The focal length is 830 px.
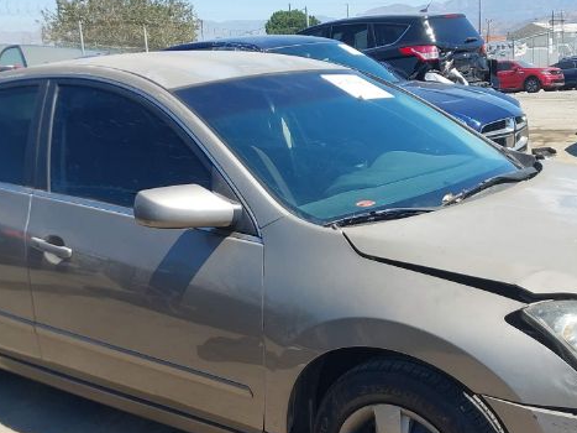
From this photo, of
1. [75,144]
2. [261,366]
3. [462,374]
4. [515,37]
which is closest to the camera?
[462,374]

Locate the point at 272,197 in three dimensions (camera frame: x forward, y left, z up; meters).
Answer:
(2.95, 0.06, 0.07)

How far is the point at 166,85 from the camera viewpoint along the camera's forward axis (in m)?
3.38

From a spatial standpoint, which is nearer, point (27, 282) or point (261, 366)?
point (261, 366)

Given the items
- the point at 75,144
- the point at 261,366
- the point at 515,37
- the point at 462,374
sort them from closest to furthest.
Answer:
the point at 462,374 < the point at 261,366 < the point at 75,144 < the point at 515,37

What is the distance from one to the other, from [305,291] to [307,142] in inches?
32.0

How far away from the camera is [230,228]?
2.94 meters

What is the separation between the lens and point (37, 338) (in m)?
3.67

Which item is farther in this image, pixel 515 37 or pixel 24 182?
pixel 515 37

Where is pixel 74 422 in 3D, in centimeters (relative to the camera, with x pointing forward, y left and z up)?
(400, 102, -99)

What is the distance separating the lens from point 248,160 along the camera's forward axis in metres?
3.08

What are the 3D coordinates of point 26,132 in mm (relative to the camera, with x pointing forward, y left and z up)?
(3809, 1159, 365)

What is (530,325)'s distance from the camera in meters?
2.27

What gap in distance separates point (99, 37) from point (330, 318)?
1470 inches

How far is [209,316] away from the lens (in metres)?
2.93

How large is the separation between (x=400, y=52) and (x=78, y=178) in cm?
1020

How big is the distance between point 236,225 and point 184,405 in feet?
2.46

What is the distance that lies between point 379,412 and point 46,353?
1.75 meters

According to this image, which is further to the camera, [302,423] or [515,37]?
[515,37]

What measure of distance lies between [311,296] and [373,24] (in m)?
11.8

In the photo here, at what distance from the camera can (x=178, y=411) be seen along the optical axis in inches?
126

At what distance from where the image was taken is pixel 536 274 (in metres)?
2.39

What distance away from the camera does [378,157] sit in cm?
339
